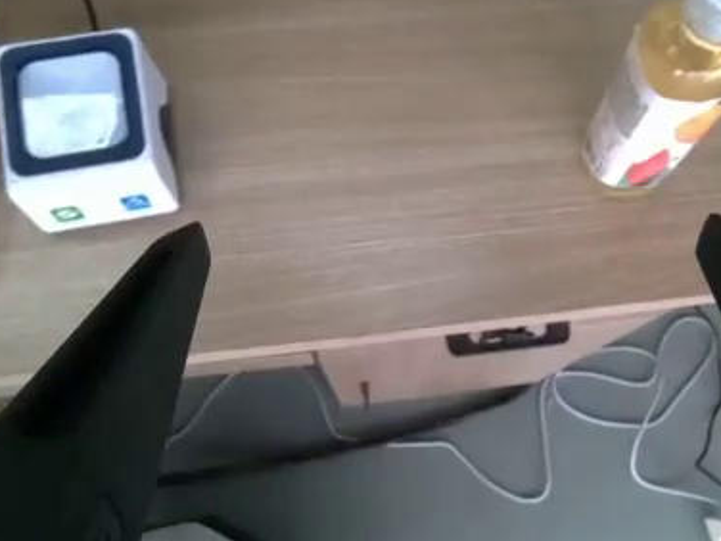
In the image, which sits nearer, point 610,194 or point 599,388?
point 610,194

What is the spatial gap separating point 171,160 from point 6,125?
101 mm

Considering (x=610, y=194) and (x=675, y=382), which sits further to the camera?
(x=675, y=382)

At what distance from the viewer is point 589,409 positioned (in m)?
1.157

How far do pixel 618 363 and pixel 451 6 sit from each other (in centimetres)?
89.6

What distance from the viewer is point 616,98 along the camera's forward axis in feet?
1.265

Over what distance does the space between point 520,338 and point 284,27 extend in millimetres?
306

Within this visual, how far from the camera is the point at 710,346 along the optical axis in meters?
1.192

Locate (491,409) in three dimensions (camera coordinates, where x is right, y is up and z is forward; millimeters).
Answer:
(247, -260, 1156)

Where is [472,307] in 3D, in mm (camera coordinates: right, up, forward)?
(78, -26, 429)

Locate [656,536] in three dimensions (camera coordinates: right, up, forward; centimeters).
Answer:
(53.5, -48.1, 108.9)

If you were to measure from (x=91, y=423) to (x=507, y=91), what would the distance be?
1.492ft

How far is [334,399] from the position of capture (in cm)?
113.4

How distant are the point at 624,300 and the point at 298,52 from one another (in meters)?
0.308

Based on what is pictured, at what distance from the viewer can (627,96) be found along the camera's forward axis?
1.217 feet

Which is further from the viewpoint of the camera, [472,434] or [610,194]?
[472,434]

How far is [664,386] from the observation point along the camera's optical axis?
3.839 feet

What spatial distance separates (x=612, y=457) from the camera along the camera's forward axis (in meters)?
1.130

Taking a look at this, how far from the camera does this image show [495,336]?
48.2cm

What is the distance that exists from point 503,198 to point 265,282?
0.181m

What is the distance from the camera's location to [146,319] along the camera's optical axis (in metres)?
0.096
